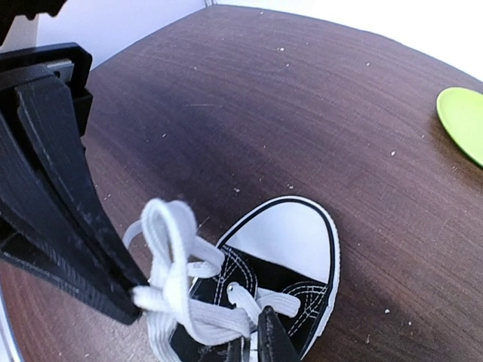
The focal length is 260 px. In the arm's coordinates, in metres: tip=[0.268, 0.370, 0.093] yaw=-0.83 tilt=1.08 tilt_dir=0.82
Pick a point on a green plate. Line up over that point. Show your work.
Green plate: pixel (458, 105)
Where the gripper would land: (257, 323)
Gap right in the picture ≈ 0.272 m
Gap up in the picture ≈ 0.213 m
Picture right, in the arm's axes = (cos(yaw), sin(yaw)) = (cos(-0.83), sin(-0.83)) = (0.675, -0.738)
Picture up, in the arm's axes = (-sin(yaw), cos(yaw)) = (0.738, 0.675)
Move = gap right * picture right + gap up * picture up = 0.272 * (0.675, -0.738) + 0.213 * (0.738, 0.675) = (0.341, -0.057) m
Target = tip + move = (0.268, 0.370) + (0.341, -0.057) = (0.609, 0.313) m
Length of the move = sqrt(0.341^2 + (-0.057)^2) = 0.346 m
Already lined up (within 0.02 m)? 0.346 >= 0.02, so no
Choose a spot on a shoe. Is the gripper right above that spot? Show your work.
Shoe: pixel (275, 260)
Where the gripper would land: (257, 323)
Gap right in the picture ≈ 0.011 m
Gap up in the picture ≈ 0.039 m
Picture right, in the arm's axes = (cos(yaw), sin(yaw)) = (cos(-0.83), sin(-0.83)) = (0.675, -0.738)
Picture up, in the arm's axes = (-sin(yaw), cos(yaw)) = (0.738, 0.675)
Move = gap right * picture right + gap up * picture up = 0.011 * (0.675, -0.738) + 0.039 * (0.738, 0.675) = (0.036, 0.018) m
Target = tip + move = (0.268, 0.370) + (0.036, 0.018) = (0.304, 0.388) m
Length of the move = sqrt(0.036^2 + 0.018^2) = 0.040 m
Lined up (within 0.02 m)? 0.040 >= 0.02, so no
